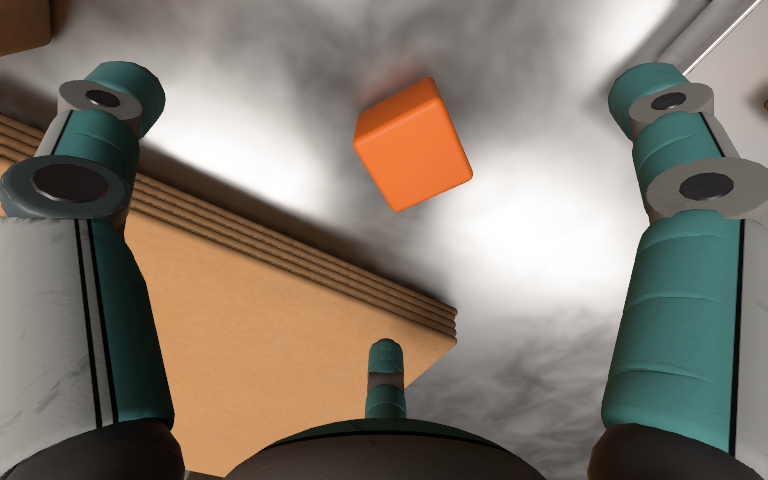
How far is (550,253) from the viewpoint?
0.930 feet

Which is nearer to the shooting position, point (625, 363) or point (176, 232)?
point (625, 363)

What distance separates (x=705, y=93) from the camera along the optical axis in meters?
0.100

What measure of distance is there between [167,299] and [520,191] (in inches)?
10.32

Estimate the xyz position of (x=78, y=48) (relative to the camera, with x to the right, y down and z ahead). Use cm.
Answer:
(-16.6, -10.4, 19.5)

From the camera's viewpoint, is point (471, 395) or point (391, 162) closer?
point (391, 162)

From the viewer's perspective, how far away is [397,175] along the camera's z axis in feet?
0.629

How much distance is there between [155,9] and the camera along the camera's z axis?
184 millimetres

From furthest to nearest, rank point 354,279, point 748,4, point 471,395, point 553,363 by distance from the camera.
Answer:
point 471,395 → point 553,363 → point 354,279 → point 748,4

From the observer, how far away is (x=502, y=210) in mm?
259

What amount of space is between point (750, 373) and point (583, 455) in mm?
587

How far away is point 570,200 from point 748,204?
7.61 inches

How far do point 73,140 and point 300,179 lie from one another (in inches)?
6.18

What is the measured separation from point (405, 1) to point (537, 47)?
0.247 feet

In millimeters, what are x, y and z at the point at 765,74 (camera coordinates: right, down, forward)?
(212, -92, 200)

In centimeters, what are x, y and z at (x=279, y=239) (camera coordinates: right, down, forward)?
(-7.7, 0.0, 26.6)

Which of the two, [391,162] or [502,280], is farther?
[502,280]

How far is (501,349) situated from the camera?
0.360m

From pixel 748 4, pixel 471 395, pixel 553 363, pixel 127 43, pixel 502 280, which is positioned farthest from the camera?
pixel 471 395

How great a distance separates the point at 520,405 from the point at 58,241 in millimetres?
467

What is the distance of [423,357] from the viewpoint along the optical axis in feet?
0.988

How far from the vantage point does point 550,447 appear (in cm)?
49.7

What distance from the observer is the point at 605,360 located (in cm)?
37.1
